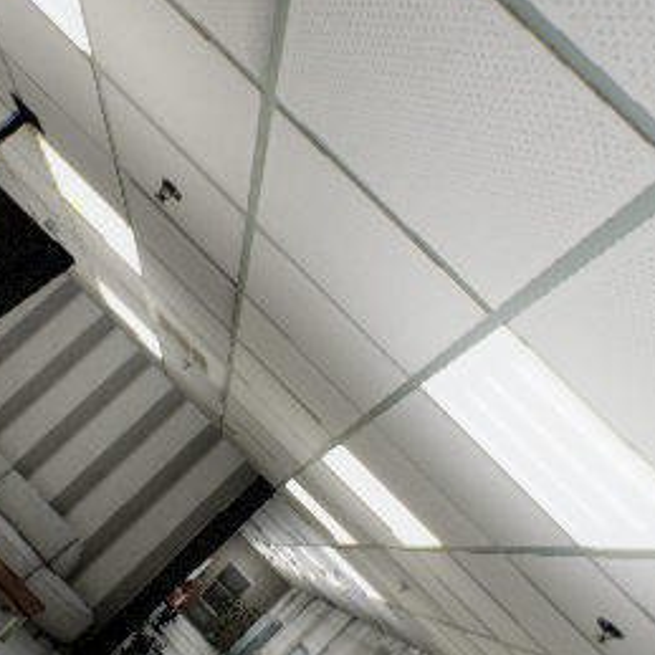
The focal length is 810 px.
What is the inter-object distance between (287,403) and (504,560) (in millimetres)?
1994

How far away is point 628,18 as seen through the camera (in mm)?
1481

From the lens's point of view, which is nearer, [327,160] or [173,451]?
[327,160]

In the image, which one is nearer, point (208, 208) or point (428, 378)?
point (428, 378)

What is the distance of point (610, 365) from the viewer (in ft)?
7.44

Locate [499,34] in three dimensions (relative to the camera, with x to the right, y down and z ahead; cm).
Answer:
(33, -57, 172)

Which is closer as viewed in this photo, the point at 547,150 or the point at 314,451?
the point at 547,150

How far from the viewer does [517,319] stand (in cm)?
247

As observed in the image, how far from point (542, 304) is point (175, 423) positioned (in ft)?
27.6

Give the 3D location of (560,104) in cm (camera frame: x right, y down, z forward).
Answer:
(45, -43, 174)

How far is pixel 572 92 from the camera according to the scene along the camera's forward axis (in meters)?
1.69

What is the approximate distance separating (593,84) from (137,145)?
284 centimetres

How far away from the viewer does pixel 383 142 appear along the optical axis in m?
2.33

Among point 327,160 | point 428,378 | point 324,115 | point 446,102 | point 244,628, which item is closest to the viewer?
point 446,102

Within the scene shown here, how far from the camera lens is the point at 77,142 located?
495cm

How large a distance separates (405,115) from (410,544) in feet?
14.9

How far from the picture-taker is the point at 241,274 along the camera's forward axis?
436 centimetres

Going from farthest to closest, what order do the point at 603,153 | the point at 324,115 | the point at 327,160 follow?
the point at 327,160 → the point at 324,115 → the point at 603,153

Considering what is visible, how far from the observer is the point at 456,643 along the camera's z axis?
7.96m

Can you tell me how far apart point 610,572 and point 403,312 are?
1418 mm

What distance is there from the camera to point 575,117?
1728 millimetres

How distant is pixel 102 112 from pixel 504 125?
2.76 m

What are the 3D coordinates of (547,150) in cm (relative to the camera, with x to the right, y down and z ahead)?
(46, -37, 186)
